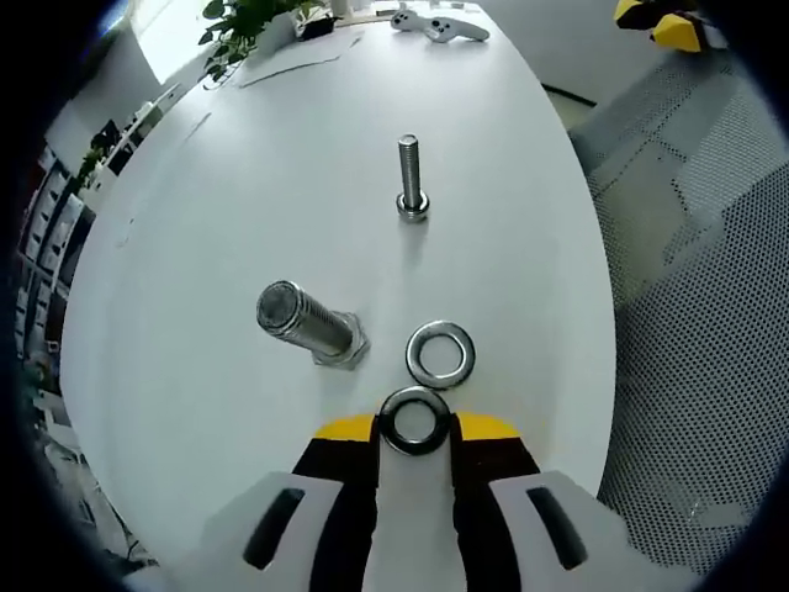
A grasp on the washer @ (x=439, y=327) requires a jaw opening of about 3.6cm.
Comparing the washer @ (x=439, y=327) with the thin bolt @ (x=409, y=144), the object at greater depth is the washer.
